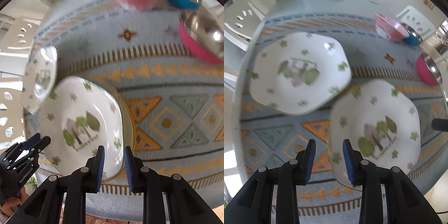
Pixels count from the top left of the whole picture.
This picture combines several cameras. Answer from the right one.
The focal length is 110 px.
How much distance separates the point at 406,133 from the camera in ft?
0.54

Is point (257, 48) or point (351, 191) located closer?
point (351, 191)

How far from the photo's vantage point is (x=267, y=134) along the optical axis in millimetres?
161

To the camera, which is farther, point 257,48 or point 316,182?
point 257,48

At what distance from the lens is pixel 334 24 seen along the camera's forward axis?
0.839 ft

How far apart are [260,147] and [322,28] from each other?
34.6 cm

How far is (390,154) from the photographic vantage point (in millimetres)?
166

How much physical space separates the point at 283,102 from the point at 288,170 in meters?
0.13

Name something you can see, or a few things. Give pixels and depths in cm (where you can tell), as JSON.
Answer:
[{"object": "blue bowl", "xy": [413, 38]}, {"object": "magenta bowl", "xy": [427, 70]}, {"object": "tablecloth", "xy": [277, 134], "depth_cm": 16.5}, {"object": "pale pink bowl", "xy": [390, 29]}]

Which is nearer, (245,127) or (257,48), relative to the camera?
(245,127)

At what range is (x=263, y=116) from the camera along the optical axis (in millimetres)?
166

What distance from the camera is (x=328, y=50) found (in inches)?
7.75

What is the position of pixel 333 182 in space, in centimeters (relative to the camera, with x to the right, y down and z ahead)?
(-0.2, 12.7, 16.1)

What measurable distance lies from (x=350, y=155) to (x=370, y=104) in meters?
0.11

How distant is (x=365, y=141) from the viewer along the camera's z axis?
173 millimetres

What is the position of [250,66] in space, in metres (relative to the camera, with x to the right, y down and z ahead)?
(-0.211, -0.117, 0.182)

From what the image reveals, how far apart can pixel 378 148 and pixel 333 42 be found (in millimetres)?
226

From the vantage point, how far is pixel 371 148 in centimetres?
17.1
